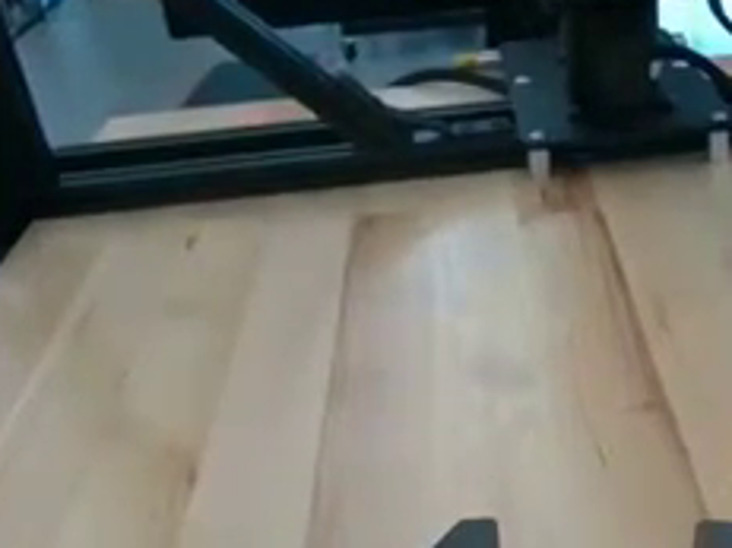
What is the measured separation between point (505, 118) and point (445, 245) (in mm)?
137

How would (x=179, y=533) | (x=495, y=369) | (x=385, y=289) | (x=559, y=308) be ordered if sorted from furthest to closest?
(x=385, y=289), (x=559, y=308), (x=495, y=369), (x=179, y=533)

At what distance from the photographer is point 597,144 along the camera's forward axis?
59.6 cm

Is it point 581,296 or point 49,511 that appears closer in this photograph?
point 49,511

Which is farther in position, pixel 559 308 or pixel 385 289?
pixel 385 289

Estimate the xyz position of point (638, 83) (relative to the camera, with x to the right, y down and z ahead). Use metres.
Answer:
(0.162, -0.112, 0.608)

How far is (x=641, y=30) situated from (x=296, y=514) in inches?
14.55

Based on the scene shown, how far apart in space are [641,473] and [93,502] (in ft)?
0.667

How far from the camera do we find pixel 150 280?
1.829 ft

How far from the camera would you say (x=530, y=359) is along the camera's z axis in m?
0.434

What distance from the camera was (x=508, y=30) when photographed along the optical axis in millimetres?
915

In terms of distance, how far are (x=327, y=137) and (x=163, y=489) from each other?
1.016ft

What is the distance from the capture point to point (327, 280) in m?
0.528

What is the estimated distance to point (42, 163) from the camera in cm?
64.1

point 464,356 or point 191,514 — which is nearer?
point 191,514

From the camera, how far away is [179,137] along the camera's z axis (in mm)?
684

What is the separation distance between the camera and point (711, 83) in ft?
2.053

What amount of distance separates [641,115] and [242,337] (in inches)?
11.02

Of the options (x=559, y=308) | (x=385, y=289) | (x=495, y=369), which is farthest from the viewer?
(x=385, y=289)

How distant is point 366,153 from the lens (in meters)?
0.625

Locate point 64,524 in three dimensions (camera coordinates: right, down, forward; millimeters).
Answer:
(-108, 92, 385)

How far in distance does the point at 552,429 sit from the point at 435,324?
10.1cm

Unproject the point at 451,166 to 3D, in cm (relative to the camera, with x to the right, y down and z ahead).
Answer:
(5.3, -6.3, 62.3)
